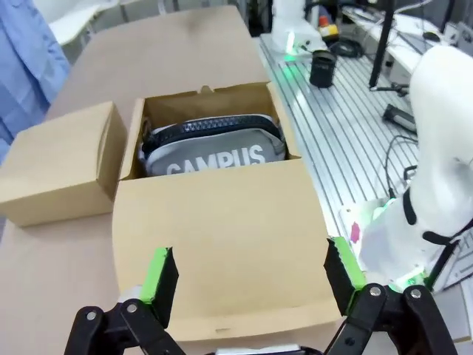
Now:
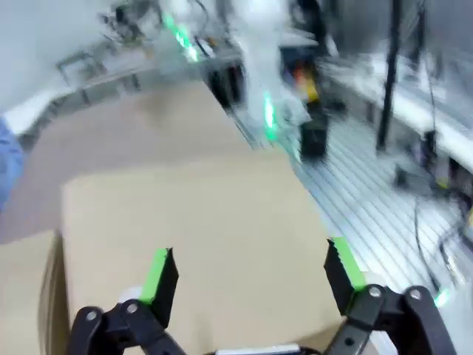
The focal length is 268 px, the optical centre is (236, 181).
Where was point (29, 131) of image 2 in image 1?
[72, 41]
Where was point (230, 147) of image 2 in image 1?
[248, 61]
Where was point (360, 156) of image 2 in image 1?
[361, 88]
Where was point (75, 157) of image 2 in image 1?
[121, 62]
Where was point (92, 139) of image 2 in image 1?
[136, 48]
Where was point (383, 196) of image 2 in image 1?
[371, 122]
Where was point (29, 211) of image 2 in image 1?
[82, 101]
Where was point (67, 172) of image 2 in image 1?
[115, 72]
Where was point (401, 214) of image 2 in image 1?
[383, 139]
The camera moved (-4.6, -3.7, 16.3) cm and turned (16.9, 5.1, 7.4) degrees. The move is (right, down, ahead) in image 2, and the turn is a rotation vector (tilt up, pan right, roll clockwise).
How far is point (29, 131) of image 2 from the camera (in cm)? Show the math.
In image 1: (72, 41)
Lens distortion: too large to triangulate
Depth ≈ 88.8 cm
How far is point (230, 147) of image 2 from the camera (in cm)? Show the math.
In image 1: (248, 61)
Lens distortion: too large to triangulate
Depth ≈ 54.3 cm
